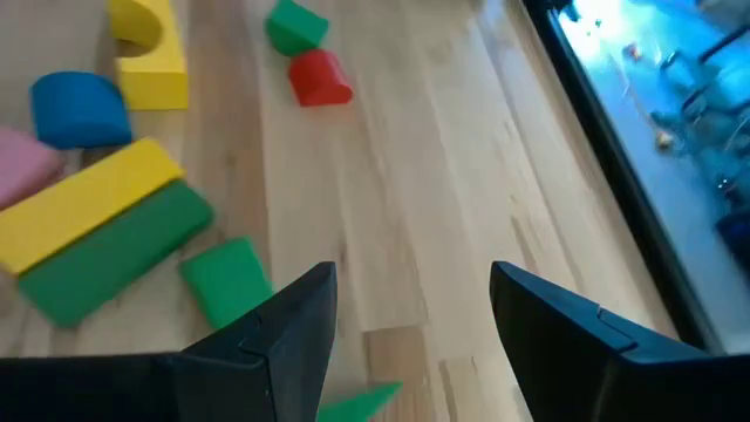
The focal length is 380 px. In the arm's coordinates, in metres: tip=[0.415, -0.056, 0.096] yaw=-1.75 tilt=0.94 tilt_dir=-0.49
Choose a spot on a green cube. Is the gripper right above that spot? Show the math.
Green cube: at (230, 281)
Spot straight below the gripper: (322, 341)
Error right in the image ≈ -0.049 m
Error up in the image ≈ 0.018 m
Image right, in the arm's axes = (cos(yaw), sin(yaw)) = (cos(-1.75), sin(-1.75)) = (-0.178, -0.984)
Image up, in the arm's axes = (-sin(yaw), cos(yaw)) = (0.984, -0.178)
Move = error right * image right + error up * image up = -0.049 * (-0.178, -0.984) + 0.018 * (0.984, -0.178) = (0.026, 0.045) m
Target = tip + move = (0.415, -0.056) + (0.026, 0.045) = (0.441, -0.011) m
Length of the move = sqrt(0.026^2 + 0.045^2) = 0.052 m
Lined up (within 0.02 m)? 0.052 >= 0.02, so no
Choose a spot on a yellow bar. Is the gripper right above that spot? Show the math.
Yellow bar: at (88, 205)
Spot straight below the gripper: (322, 341)
Error right in the image ≈ -0.113 m
Error up in the image ≈ 0.044 m
Image right, in the arm's axes = (cos(yaw), sin(yaw)) = (cos(-1.75), sin(-1.75)) = (-0.178, -0.984)
Image up, in the arm's axes = (-sin(yaw), cos(yaw)) = (0.984, -0.178)
Move = error right * image right + error up * image up = -0.113 * (-0.178, -0.984) + 0.044 * (0.984, -0.178) = (0.063, 0.103) m
Target = tip + move = (0.415, -0.056) + (0.063, 0.103) = (0.478, 0.047) m
Length of the move = sqrt(0.063^2 + 0.103^2) = 0.121 m
Lined up (within 0.02 m)? 0.121 >= 0.02, so no
